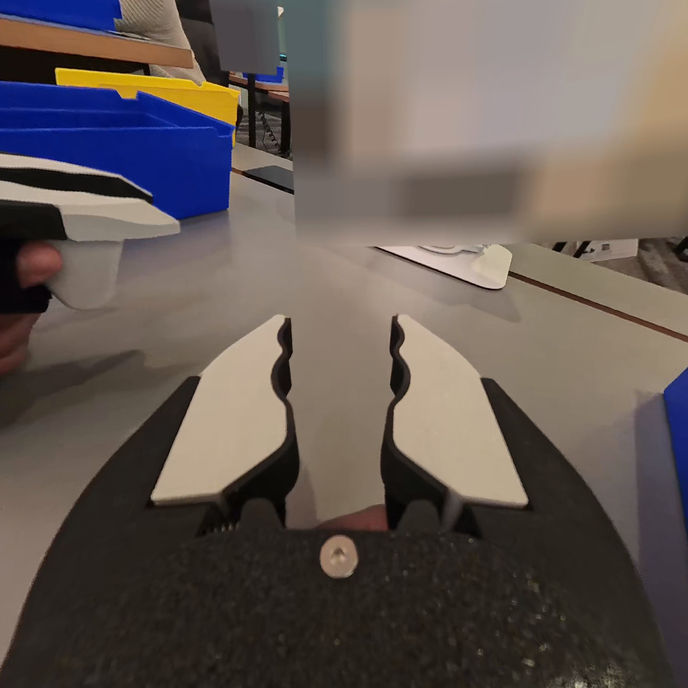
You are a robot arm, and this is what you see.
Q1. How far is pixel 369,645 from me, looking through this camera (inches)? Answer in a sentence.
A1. The range from the camera to pixel 369,645 is 1.6 inches.

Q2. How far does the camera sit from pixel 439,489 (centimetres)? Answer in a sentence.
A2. From the lens, pixel 439,489 is about 6.4 centimetres away.

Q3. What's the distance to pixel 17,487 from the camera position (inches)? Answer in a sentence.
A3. From the lens, pixel 17,487 is about 6.1 inches away.

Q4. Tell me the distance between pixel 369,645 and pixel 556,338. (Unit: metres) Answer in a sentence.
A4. The segment joining pixel 369,645 and pixel 556,338 has a length of 0.375 metres.

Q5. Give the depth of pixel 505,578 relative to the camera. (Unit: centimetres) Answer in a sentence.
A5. Pixel 505,578 sits 4.7 centimetres from the camera.

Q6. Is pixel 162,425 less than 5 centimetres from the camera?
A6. no

